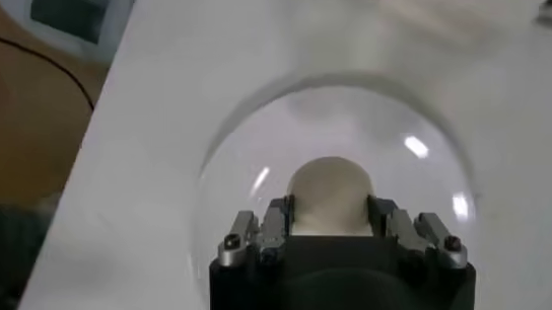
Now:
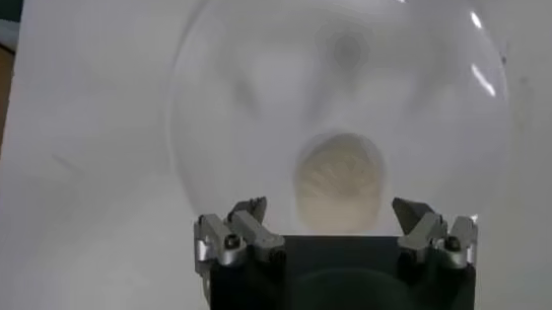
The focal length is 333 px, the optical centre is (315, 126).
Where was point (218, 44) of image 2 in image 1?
[243, 148]
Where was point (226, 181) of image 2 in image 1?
hidden
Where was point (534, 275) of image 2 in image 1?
out of view
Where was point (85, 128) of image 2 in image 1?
[126, 196]
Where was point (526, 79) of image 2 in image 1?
[497, 214]
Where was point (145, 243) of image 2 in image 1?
[153, 296]
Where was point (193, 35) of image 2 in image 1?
[225, 136]
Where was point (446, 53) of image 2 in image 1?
[431, 182]
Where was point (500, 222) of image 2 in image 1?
out of view
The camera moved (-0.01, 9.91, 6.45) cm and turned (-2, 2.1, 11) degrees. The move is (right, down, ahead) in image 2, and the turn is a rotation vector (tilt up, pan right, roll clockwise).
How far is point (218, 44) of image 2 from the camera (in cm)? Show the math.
Match in image 1: (243, 148)
Lens distortion: small
Corrected for the turn = (243, 148) rotated by (2, -2.1, -11) degrees = (235, 151)
Disparity in y = 151 − 44 = 107 px
Pixels from centre = 151 − 126 = 25 px
Depth = (focal length × move down − pixels from centre × move ahead) ÷ disparity = (333 × 9.91 − 25 × 6.45) ÷ 107 = (3300.03 − 161.25) ÷ 107 = 3138.78 ÷ 107 = 29.3 cm
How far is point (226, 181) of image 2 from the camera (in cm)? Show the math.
Match in image 1: hidden, so can't triangulate
Estimated depth ≈ 30.1 cm
